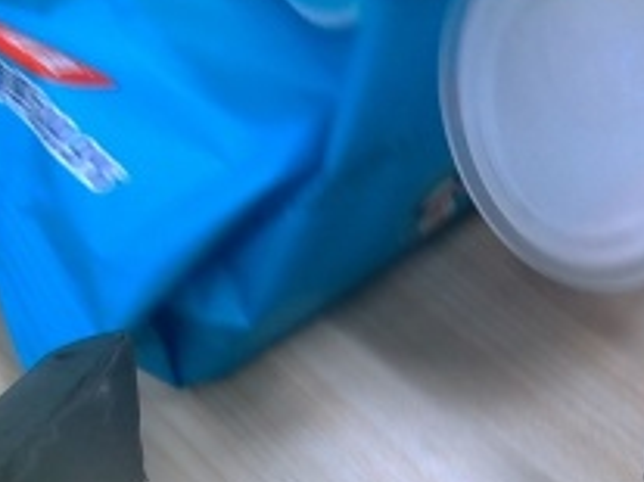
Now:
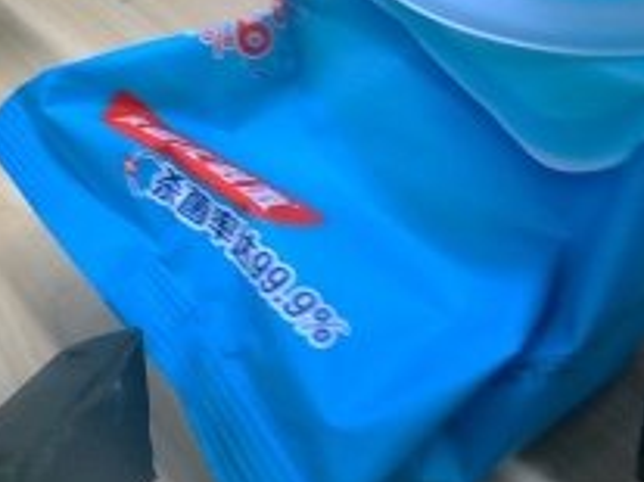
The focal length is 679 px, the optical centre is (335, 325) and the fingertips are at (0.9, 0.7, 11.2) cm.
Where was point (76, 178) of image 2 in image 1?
out of view
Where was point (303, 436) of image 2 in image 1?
[80, 272]
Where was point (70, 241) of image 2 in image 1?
out of view
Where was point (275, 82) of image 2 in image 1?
out of view
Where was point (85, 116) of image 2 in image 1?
out of view
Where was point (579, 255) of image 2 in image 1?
[336, 98]
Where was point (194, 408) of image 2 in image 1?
out of view
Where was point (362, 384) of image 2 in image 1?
[132, 220]
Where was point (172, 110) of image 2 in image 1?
out of view
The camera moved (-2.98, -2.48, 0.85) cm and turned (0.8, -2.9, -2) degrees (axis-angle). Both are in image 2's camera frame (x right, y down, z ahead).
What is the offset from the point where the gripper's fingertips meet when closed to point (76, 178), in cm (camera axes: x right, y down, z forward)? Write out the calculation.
Same point in image 1: out of view, so can't triangulate
Depth by eye ≈ 13.0 cm
Right of the camera = (x − centre x) × depth / focal length = (76 − 335) × 13.0 / 679 = -5.0 cm
Down from the camera = (y − centre y) × depth / focal length = (178 − 325) × 13.0 / 679 = -2.8 cm
From the fingertips = (right, down, depth) − fingertips = (-5.0, -2.8, 13.0) − (0.9, 0.7, 11.2) = (-5.9, -3.5, 1.8) cm
Would closing now pinch that exact spot? no
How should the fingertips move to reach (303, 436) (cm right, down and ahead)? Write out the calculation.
Same point in image 1: (80, 272)
Lens distortion: small
Without the rotation = (80, 272) rotated by (-0.8, 2.9, 2) degrees = (121, 274)
Disparity in x = 121 − 303 = -182 px
Pixels from centre = 121 − 335 = -214 px
Depth = (focal length × move right − pixels from centre × move ahead) / disparity = (679 × (-2.98) − (-214) × 0.85) / (-182) = (-2023.42 − (-181.9)) / (-182) = -1841.52 / (-182) = 10.1 cm
Right of the camera = (x − centre x) × depth / focal length = (303 − 335) × 10.1 / 679 = -0.5 cm
Down from the camera = (y − centre y) × depth / focal length = (436 − 325) × 10.1 / 679 = 1.7 cm
From the fingertips = (right, down, depth) − fingertips = (-0.5, 1.7, 10.1) − (0.9, 0.7, 11.2) = (-1.4, 1.0, -1.1) cm
Would closing now pinch that exact spot? yes
